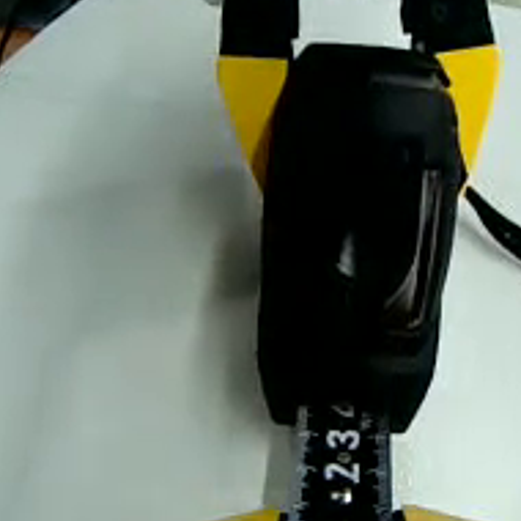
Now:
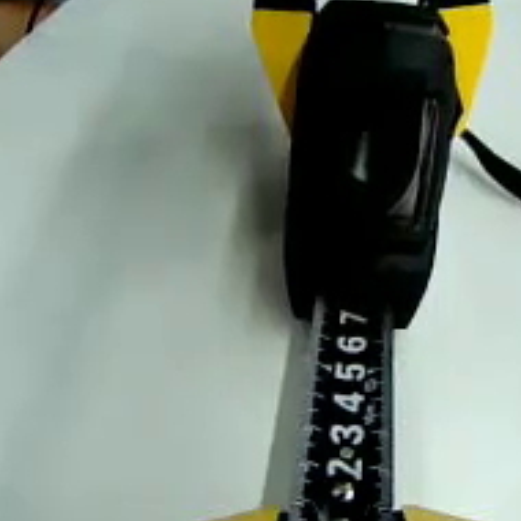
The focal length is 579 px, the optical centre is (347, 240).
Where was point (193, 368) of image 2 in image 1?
[162, 458]
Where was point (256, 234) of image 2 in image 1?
[232, 293]
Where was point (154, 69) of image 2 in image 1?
[127, 109]
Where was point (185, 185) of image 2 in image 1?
[155, 243]
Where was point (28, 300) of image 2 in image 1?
out of view
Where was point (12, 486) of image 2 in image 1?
out of view
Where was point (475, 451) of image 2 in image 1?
out of view
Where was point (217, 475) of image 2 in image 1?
out of view
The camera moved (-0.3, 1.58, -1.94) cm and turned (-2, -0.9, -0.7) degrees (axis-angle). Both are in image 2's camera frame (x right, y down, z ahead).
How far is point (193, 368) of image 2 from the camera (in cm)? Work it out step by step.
Same point in image 1: (162, 458)
Lens distortion: too large to triangulate
Depth by eye: about 17.2 cm
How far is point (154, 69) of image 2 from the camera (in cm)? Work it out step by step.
Same point in image 1: (127, 109)
Lens distortion: too large to triangulate
Depth by eye: about 31.1 cm
